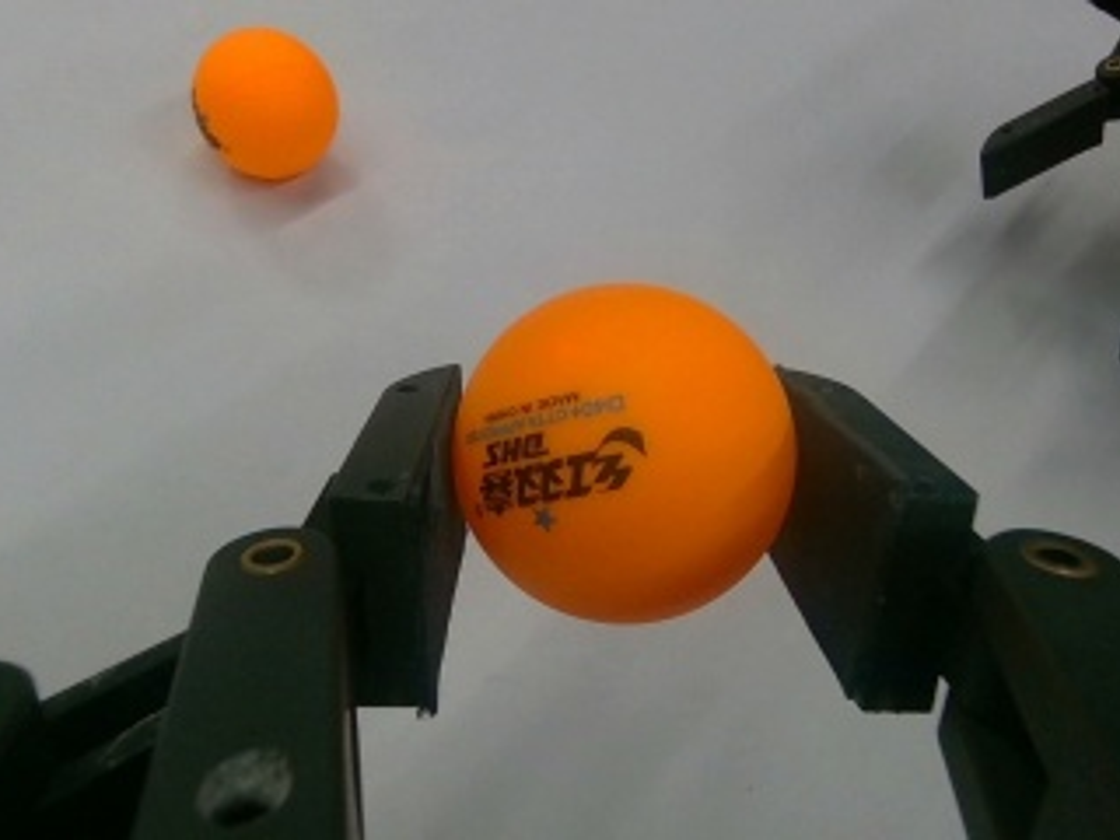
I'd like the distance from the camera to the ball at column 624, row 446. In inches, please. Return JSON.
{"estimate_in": 3.2}

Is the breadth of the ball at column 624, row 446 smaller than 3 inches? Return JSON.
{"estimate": true}

